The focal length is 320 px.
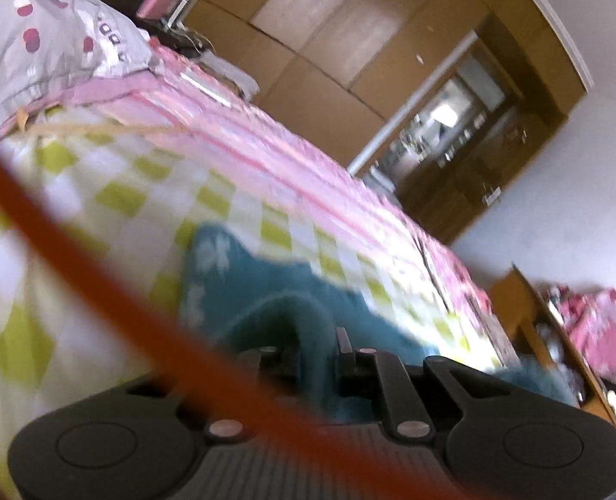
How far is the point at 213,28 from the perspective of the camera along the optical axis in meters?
1.74

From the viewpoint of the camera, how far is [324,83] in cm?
202.8

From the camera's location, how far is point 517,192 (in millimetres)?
2295

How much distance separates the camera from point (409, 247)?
3.344 feet

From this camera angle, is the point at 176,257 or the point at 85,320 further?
the point at 176,257

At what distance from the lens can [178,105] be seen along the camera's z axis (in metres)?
0.69

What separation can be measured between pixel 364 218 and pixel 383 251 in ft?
0.46

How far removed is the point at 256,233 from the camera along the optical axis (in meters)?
0.47

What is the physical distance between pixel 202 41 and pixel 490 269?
2.50 m

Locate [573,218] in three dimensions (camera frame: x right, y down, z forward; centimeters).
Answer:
(197.4, -25.6, 176.5)

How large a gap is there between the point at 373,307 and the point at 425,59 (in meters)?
2.19

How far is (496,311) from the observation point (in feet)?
5.35

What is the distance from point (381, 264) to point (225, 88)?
0.90 meters

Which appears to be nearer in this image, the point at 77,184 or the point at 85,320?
the point at 85,320

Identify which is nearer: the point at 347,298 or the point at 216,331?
the point at 216,331

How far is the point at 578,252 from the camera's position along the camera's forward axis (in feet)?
5.41

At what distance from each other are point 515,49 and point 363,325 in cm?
288.1

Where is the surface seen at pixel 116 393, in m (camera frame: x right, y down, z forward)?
(-0.049, 0.036, 0.064)

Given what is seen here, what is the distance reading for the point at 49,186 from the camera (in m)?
0.26

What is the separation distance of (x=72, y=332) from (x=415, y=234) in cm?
126.7

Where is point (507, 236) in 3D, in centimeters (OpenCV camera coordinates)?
(161.6, -12.2, 223.0)

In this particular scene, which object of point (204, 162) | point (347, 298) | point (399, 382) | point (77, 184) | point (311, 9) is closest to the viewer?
point (399, 382)

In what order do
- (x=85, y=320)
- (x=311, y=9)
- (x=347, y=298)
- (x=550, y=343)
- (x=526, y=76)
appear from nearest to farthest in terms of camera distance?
(x=85, y=320), (x=347, y=298), (x=550, y=343), (x=311, y=9), (x=526, y=76)
